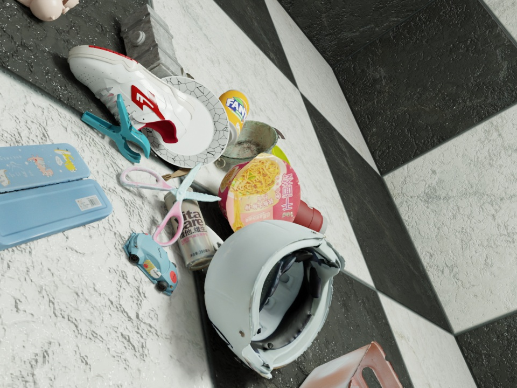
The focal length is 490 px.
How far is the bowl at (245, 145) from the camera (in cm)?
115.3
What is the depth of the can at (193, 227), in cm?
83.6
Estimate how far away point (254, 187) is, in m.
0.971
